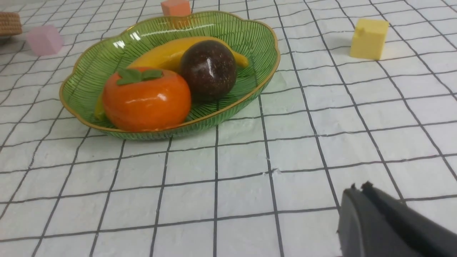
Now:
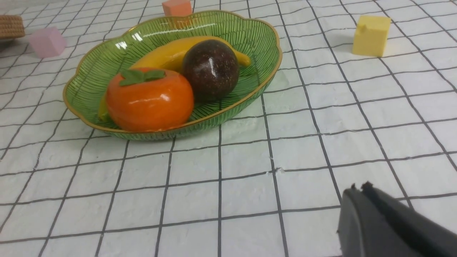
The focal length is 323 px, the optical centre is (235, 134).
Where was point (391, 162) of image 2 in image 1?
[387, 164]
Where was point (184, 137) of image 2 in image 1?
[181, 137]
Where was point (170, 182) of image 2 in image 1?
[166, 182]
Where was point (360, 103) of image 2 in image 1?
[357, 105]
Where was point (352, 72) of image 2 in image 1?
[350, 74]
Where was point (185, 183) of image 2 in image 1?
[181, 183]
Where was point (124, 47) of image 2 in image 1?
[122, 46]
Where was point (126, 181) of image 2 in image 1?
[122, 180]
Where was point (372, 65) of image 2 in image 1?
[369, 68]
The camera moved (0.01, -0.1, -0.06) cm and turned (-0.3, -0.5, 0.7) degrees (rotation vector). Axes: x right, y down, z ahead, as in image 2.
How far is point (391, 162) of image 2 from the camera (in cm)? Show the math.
Same point in image 1: (387, 164)
Lens distortion: small
With the camera's turn undone = (387, 164) rotated by (0.3, 0.5, -0.7) degrees = (391, 161)
Shift in y = 161 - 162 = -1 px, too small to triangulate
Depth by eye: about 26.9 cm
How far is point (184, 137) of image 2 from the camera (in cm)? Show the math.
Same point in image 1: (181, 137)
Lens distortion: small
With the camera's turn undone = (181, 137) rotated by (0.3, 0.5, -0.7) degrees = (184, 136)
Shift in y = 136 - 137 = -1 px, too small to triangulate
Depth by eye: about 33.0 cm
